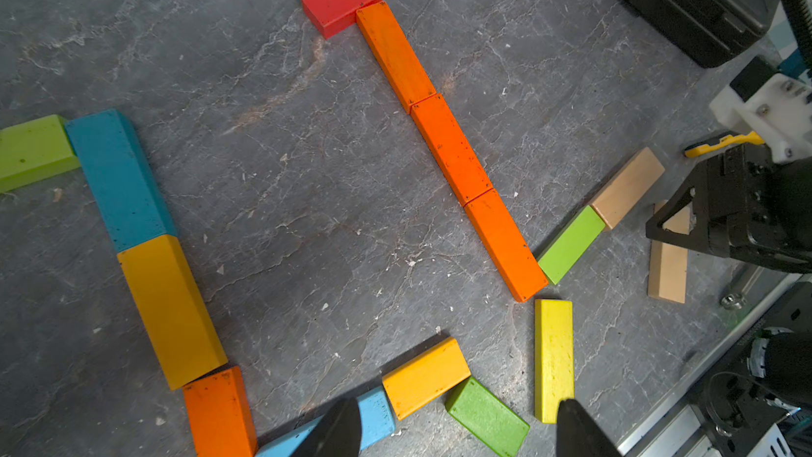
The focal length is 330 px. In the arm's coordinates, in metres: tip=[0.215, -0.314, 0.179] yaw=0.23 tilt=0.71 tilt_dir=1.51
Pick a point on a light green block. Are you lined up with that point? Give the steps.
Light green block: pixel (567, 248)
Spot straight below the gripper: (403, 348)
Offset right in the picture ~ 0.138 m
Offset up in the picture ~ 0.077 m
Picture right, in the arm's axes = (cos(yaw), sin(yaw)) = (cos(0.23), sin(0.23)) = (0.974, 0.228)
Picture up, in the arm's axes = (-sin(yaw), cos(yaw)) = (-0.228, 0.974)
Move = offset right * picture right + offset up * picture up = 0.138 * (0.974, 0.228) + 0.077 * (-0.228, 0.974) = (0.117, 0.106) m
New position = tip + move = (0.215, -0.314) + (0.117, 0.106) = (0.332, -0.208) m
Length of the move = sqrt(0.117**2 + 0.106**2) = 0.158 m
Lined up (within 0.02 m)? 0.158 >= 0.02, so no
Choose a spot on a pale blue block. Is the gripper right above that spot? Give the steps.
Pale blue block: pixel (103, 137)
Spot straight below the gripper: (403, 348)
Offset right in the picture ~ -0.204 m
Offset up in the picture ~ 0.132 m
Picture right, in the arm's axes = (cos(yaw), sin(yaw)) = (cos(0.23), sin(0.23)) = (0.974, 0.228)
Picture up, in the arm's axes = (-sin(yaw), cos(yaw)) = (-0.228, 0.974)
Move = offset right * picture right + offset up * picture up = -0.204 * (0.974, 0.228) + 0.132 * (-0.228, 0.974) = (-0.229, 0.082) m
New position = tip + move = (0.215, -0.314) + (-0.229, 0.082) = (-0.014, -0.232) m
Length of the move = sqrt((-0.229)**2 + 0.082**2) = 0.243 m
Lined up (within 0.02 m)? 0.243 >= 0.02, so no
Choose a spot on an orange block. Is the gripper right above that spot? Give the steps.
Orange block: pixel (217, 401)
Spot straight below the gripper: (403, 348)
Offset right in the picture ~ -0.118 m
Offset up in the picture ~ -0.026 m
Picture right, in the arm's axes = (cos(yaw), sin(yaw)) = (cos(0.23), sin(0.23)) = (0.974, 0.228)
Picture up, in the arm's axes = (-sin(yaw), cos(yaw)) = (-0.228, 0.974)
Move = offset right * picture right + offset up * picture up = -0.118 * (0.974, 0.228) + (-0.026) * (-0.228, 0.974) = (-0.109, -0.052) m
New position = tip + move = (0.215, -0.314) + (-0.109, -0.052) = (0.106, -0.366) m
Length of the move = sqrt((-0.109)**2 + (-0.052)**2) = 0.121 m
Lined up (within 0.02 m)? 0.121 >= 0.02, so no
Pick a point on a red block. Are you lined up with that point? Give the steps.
Red block: pixel (331, 4)
Spot straight below the gripper: (403, 348)
Offset right in the picture ~ -0.069 m
Offset up in the picture ~ 0.259 m
Picture right, in the arm's axes = (cos(yaw), sin(yaw)) = (cos(0.23), sin(0.23)) = (0.974, 0.228)
Picture up, in the arm's axes = (-sin(yaw), cos(yaw)) = (-0.228, 0.974)
Move = offset right * picture right + offset up * picture up = -0.069 * (0.974, 0.228) + 0.259 * (-0.228, 0.974) = (-0.126, 0.237) m
New position = tip + move = (0.215, -0.314) + (-0.126, 0.237) = (0.089, -0.077) m
Length of the move = sqrt((-0.126)**2 + 0.237**2) = 0.268 m
Lined up (within 0.02 m)? 0.268 >= 0.02, so no
